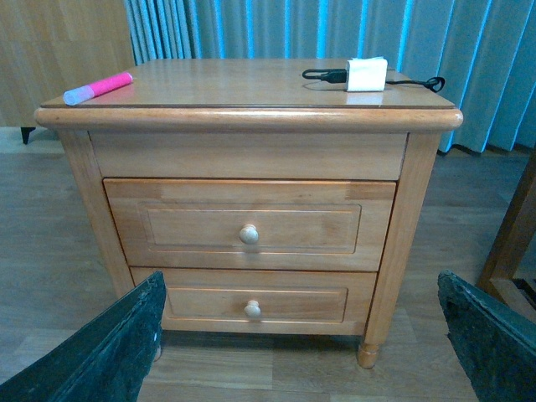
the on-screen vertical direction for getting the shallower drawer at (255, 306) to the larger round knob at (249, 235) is up
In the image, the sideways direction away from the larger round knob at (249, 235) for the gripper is right.
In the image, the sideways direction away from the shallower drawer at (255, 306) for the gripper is right.
